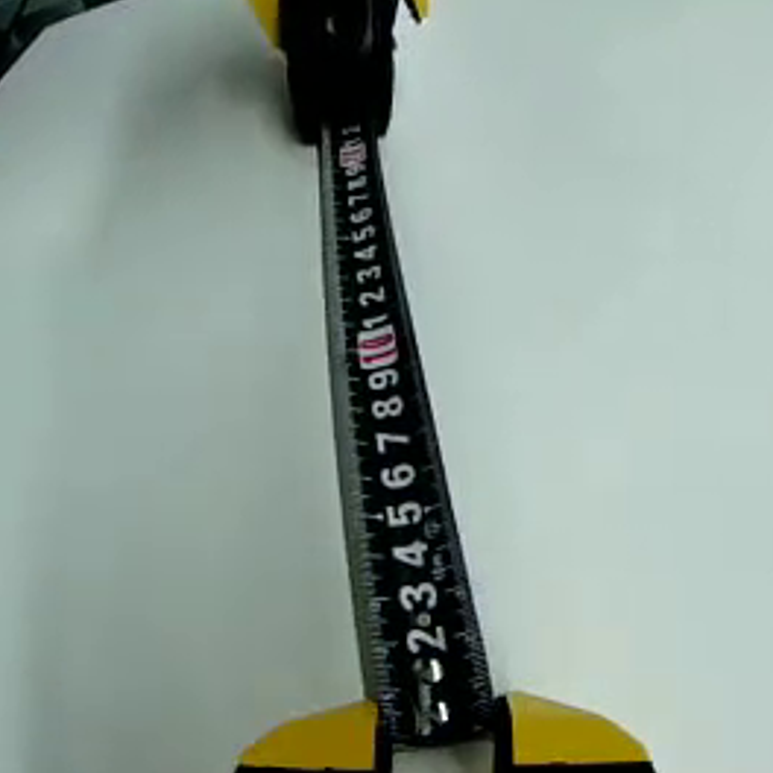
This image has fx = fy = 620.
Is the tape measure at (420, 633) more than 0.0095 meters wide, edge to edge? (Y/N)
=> Y
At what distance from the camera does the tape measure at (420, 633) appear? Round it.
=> 12 centimeters
